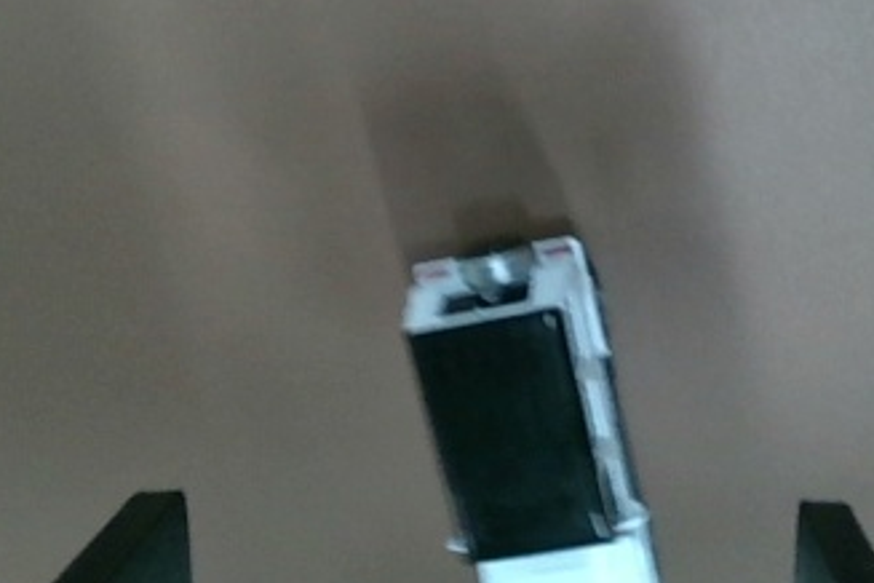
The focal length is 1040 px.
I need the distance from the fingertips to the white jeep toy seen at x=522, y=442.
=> 4.2 in
